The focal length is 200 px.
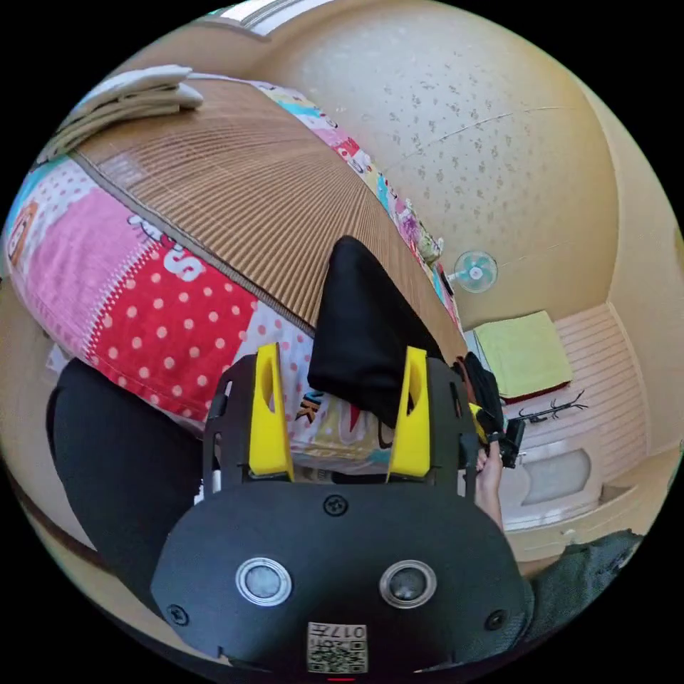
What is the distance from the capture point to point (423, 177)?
1066 millimetres

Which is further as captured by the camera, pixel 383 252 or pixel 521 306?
pixel 521 306

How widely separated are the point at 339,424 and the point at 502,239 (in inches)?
79.98

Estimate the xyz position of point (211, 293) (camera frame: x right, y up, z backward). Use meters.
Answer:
(-0.116, 0.049, -0.146)

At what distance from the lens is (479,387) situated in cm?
66.7

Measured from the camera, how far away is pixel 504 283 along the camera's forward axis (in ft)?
5.278

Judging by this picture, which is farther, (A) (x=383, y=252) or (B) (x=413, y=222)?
(B) (x=413, y=222)

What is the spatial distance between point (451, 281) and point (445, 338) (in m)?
1.028

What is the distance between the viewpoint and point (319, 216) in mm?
320

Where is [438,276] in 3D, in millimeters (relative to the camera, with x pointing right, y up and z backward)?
(693, 549, -1348)

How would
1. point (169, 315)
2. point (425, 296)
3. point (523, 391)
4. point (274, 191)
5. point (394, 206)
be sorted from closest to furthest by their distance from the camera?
point (169, 315) → point (274, 191) → point (425, 296) → point (394, 206) → point (523, 391)

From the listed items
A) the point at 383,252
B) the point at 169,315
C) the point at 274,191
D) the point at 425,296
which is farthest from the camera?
the point at 425,296

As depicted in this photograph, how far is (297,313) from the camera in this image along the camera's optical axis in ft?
0.703

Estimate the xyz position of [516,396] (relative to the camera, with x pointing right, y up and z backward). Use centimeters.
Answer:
(176.7, -48.4, -160.0)

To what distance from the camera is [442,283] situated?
1.393 meters

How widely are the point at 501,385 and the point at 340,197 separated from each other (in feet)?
7.244

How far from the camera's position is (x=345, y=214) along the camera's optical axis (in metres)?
0.416

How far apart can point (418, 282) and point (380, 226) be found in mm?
281

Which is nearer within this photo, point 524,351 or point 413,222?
point 413,222

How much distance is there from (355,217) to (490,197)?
1.499 metres

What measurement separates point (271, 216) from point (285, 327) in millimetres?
167

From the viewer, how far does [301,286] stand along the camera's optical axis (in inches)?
9.23

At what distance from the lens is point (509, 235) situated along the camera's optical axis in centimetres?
122.4
